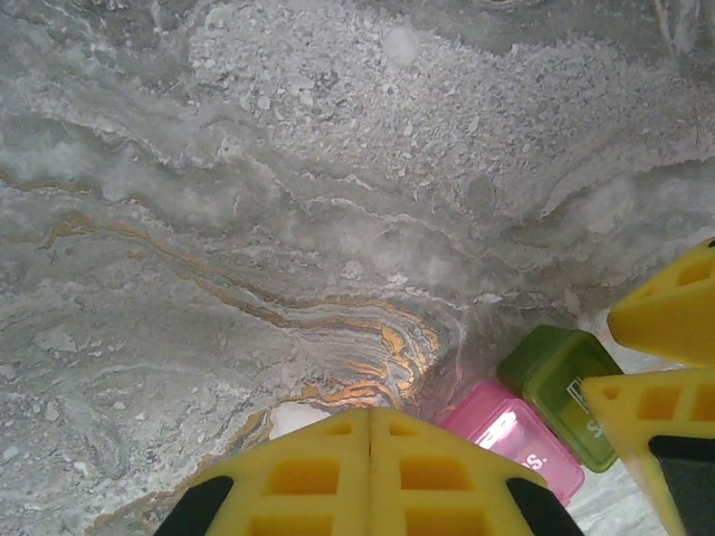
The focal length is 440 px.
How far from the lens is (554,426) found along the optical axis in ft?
0.430

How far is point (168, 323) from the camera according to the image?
5.19 inches

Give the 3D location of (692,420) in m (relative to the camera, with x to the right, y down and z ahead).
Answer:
(0.070, 0.032, 0.092)

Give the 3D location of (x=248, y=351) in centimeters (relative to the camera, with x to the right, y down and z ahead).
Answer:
(-3.6, 2.6, 13.7)

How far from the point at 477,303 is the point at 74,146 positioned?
133 mm

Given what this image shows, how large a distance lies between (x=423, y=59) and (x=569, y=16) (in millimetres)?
56

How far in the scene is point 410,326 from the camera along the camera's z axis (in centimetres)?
14.6

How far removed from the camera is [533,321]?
155 mm

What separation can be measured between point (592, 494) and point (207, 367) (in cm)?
14.9

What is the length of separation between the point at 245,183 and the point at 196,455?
8.6 cm

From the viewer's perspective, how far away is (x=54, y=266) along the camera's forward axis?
125 mm

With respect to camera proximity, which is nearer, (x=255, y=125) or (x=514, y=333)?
(x=255, y=125)

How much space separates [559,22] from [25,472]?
222 millimetres

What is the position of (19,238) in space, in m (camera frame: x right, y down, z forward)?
(-0.097, -0.009, 0.123)

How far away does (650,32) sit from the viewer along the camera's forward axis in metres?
0.156

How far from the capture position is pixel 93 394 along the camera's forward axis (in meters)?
0.129

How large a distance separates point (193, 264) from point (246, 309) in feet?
0.069

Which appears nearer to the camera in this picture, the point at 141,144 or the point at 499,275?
the point at 141,144

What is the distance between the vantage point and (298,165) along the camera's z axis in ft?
0.447

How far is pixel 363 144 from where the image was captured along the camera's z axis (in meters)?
0.140
